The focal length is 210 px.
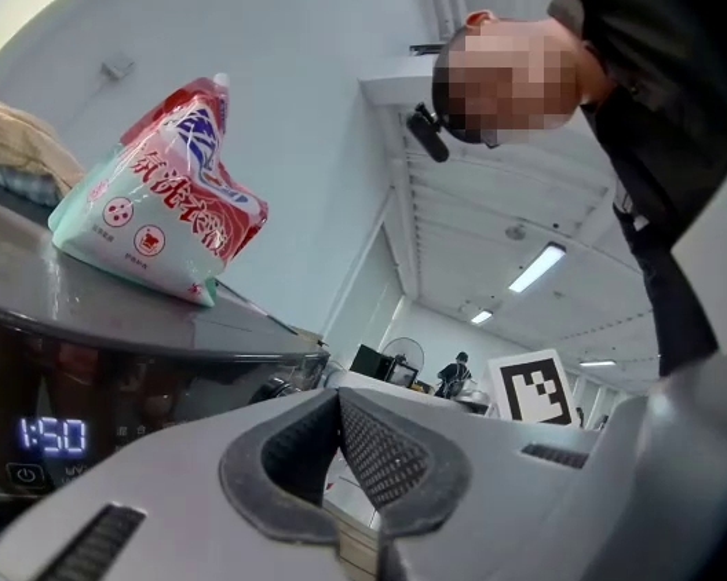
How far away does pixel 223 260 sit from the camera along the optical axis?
0.583 ft

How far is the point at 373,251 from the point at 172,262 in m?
2.562

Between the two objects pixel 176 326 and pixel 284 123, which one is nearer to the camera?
pixel 176 326

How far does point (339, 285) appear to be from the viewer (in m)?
1.843

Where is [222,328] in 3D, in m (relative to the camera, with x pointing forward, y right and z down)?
(0.144, -0.114, 0.031)

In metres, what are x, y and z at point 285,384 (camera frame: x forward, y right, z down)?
(0.178, -0.072, 0.091)

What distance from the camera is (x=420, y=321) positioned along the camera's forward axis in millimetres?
5616

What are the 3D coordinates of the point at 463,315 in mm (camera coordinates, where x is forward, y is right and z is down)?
(5185, 2597, 654)

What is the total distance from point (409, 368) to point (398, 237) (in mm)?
1853

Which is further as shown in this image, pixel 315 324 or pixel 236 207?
pixel 315 324

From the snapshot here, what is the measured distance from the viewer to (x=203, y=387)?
0.300 ft

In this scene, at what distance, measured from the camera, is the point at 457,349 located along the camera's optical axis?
525.5 centimetres

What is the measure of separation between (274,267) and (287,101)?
859mm

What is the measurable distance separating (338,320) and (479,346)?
4.575m

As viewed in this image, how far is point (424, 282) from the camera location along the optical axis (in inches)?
189.27

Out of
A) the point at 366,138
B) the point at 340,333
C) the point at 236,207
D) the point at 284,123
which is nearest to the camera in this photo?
the point at 236,207

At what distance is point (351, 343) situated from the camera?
3.149m

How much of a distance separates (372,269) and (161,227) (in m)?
2.700

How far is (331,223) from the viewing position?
55.23 inches

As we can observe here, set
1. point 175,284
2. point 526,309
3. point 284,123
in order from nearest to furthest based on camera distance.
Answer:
1. point 175,284
2. point 284,123
3. point 526,309

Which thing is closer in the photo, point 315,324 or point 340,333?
point 315,324

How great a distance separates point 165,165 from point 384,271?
10.690 ft

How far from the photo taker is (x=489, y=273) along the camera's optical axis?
3154 millimetres
